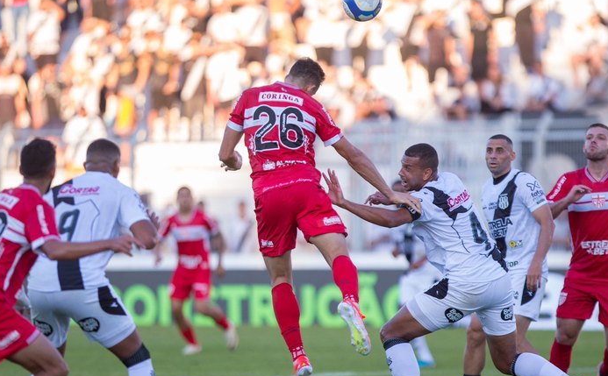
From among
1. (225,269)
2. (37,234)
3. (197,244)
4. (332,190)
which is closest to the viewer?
(37,234)

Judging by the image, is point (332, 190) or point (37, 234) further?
point (332, 190)

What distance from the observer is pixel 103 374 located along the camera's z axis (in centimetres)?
2700

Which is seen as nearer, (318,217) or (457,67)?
(318,217)

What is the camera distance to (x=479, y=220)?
16.4 meters

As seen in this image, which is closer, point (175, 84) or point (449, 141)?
point (449, 141)

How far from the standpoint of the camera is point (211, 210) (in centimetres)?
4273

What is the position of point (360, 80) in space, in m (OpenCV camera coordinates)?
(1.31, -2.52, 49.15)

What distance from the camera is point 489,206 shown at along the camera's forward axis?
63.4 ft

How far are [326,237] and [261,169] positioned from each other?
2.62 feet

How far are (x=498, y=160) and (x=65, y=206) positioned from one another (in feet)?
16.9

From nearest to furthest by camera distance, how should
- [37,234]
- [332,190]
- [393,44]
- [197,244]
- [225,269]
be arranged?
[37,234], [332,190], [197,244], [225,269], [393,44]

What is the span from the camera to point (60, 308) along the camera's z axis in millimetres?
14991

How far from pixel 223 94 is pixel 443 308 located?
34378mm

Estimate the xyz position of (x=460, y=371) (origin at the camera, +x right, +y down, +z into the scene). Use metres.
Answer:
(2.02, 2.38, 27.28)

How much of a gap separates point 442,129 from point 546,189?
2.44 m

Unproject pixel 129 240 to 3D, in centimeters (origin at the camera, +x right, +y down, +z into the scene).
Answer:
(-113, 34, 1361)

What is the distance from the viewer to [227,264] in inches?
1637

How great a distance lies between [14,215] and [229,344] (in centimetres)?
2033

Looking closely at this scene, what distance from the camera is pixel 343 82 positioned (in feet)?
162

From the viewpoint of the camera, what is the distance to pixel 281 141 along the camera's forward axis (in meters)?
17.4

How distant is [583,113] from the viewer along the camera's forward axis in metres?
41.0

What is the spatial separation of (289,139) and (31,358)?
15.0 ft
